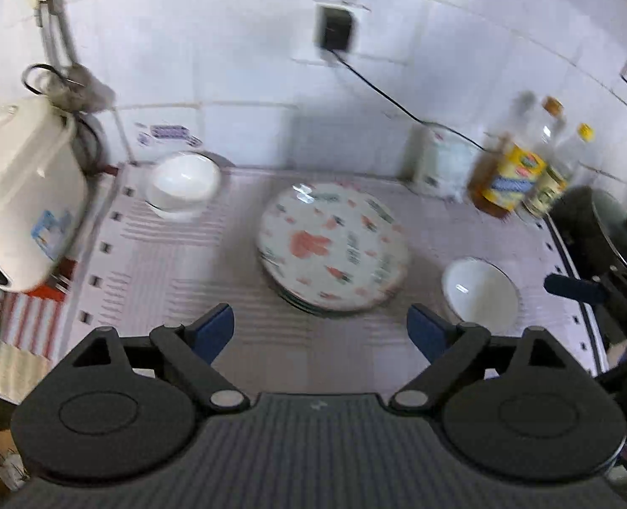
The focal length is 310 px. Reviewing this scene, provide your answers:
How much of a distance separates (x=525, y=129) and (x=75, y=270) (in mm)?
753

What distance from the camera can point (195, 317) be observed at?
0.370 meters

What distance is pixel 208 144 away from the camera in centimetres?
49.1

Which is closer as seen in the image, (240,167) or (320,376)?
(320,376)

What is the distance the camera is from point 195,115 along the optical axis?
442 millimetres

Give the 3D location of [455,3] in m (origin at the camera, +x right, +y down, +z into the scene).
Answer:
(0.190, -0.332, 0.288)

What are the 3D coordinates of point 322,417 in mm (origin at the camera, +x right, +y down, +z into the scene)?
(2, 33, 57)

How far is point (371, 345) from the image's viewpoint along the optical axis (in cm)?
38.1

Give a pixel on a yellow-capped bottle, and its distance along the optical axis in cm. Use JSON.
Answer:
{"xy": [560, 173], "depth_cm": 44.5}

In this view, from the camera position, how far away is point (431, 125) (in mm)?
457

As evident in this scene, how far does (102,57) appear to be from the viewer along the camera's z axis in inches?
12.75

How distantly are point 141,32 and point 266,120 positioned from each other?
0.246m

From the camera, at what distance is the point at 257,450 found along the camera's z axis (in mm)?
48

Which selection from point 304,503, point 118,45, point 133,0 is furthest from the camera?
point 118,45

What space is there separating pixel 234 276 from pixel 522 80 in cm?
55.0

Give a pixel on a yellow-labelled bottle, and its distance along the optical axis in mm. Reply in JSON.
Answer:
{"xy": [507, 173], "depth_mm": 464}

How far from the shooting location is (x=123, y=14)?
0.276 m

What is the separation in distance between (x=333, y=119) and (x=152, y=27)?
31.4 centimetres

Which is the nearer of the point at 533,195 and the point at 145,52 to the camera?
the point at 145,52
